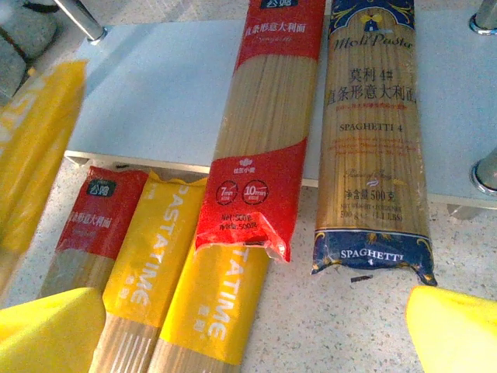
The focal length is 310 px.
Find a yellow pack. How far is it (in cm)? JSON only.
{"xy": [147, 268], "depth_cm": 29.8}
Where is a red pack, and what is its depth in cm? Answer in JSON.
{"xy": [99, 219], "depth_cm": 33.9}
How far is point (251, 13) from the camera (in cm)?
32.3
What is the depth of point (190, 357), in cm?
26.2
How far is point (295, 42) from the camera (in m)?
0.29
